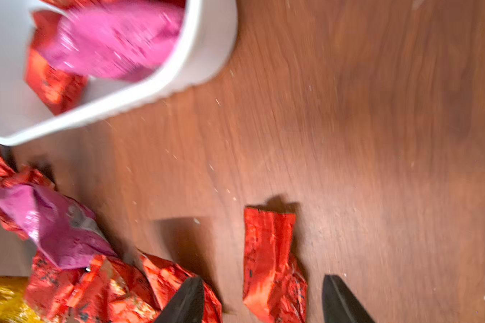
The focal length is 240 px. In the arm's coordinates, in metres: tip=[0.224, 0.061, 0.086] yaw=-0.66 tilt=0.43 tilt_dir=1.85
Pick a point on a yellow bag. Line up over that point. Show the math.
Yellow bag: pixel (0, 290)
Going straight down, the gripper lands at: (307, 206)
Offset right in the picture ≈ -0.337 m
Offset up in the picture ≈ -0.133 m
Picture right, in the arm's axes = (cos(yaw), sin(yaw)) = (cos(-0.66), sin(-0.66)) = (0.790, -0.613)
Picture up, in the arm's axes = (-sin(yaw), cos(yaw)) = (0.613, 0.790)
Move = offset right * picture right + offset up * picture up = -0.337 * (0.790, -0.613) + (-0.133) * (0.613, 0.790) = (-0.348, 0.102) m
New position = tip + move = (0.224, 0.061) + (-0.348, 0.102) = (-0.124, 0.163) m
Length of the move = sqrt((-0.348)^2 + 0.102^2) = 0.363 m
Lined up already (within 0.02 m)? 0.363 >= 0.02, so no
